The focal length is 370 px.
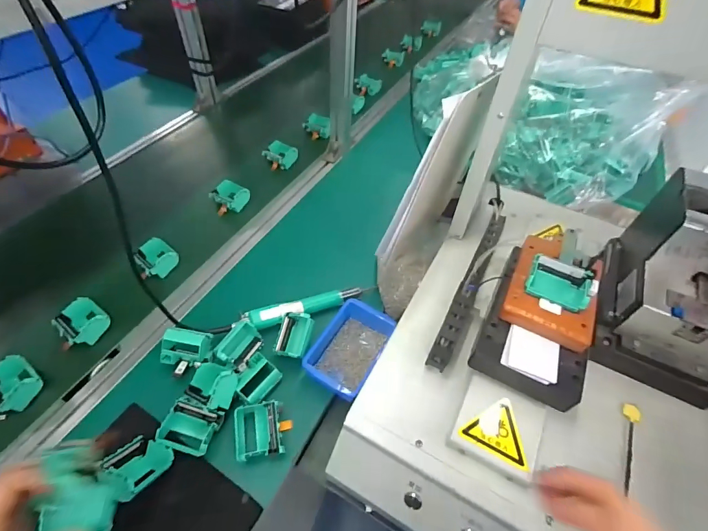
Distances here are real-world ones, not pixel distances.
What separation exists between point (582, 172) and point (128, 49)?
137.9cm

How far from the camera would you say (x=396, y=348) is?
50.1 cm

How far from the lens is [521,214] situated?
26.79 inches

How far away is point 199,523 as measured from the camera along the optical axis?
1.543ft

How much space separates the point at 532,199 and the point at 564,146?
334 millimetres

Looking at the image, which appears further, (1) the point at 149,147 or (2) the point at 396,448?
(1) the point at 149,147

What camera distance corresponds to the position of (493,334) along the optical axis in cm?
44.5

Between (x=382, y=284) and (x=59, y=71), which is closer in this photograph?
(x=59, y=71)

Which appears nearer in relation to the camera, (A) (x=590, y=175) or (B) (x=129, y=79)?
(A) (x=590, y=175)

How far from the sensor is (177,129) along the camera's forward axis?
3.552 feet

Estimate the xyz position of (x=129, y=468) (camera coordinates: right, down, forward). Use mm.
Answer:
(-278, 252, 453)

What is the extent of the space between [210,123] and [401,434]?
1072 mm

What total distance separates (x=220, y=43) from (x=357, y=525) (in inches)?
48.29

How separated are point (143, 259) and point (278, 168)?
1.330 ft

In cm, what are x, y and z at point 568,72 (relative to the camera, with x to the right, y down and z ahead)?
(53.9, -48.4, 91.9)

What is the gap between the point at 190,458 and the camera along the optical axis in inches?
19.58

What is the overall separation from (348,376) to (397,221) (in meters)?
0.261

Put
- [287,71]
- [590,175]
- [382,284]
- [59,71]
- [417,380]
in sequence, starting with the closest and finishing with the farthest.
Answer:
[59,71] < [417,380] < [382,284] < [590,175] < [287,71]

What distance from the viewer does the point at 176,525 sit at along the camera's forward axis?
1.505ft

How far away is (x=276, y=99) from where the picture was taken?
118.8 centimetres

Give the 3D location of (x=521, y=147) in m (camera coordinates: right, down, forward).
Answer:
(0.422, -0.296, 0.920)

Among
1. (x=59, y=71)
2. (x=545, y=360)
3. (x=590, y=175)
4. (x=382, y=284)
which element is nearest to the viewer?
(x=59, y=71)

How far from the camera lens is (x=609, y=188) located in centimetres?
93.4
